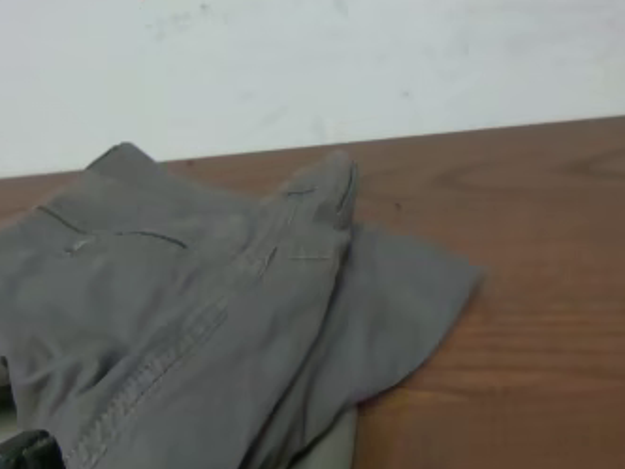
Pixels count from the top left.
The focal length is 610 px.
* **the dark garment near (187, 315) approach-axis distance ahead of gripper (mm):** 155
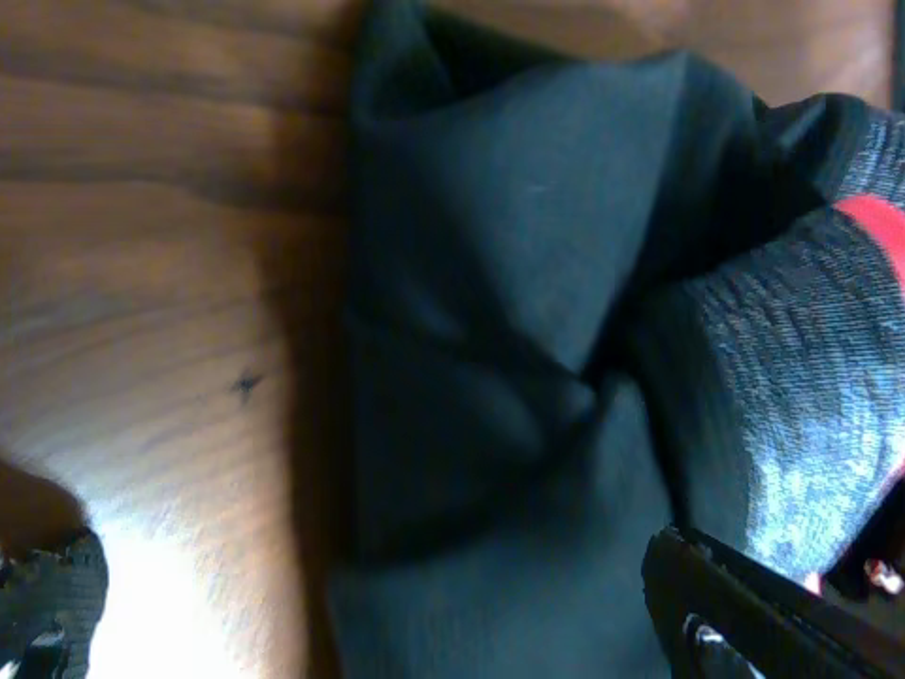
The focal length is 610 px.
* **the black cloth near (568, 180) approach-axis distance ahead of gripper (mm):** 49
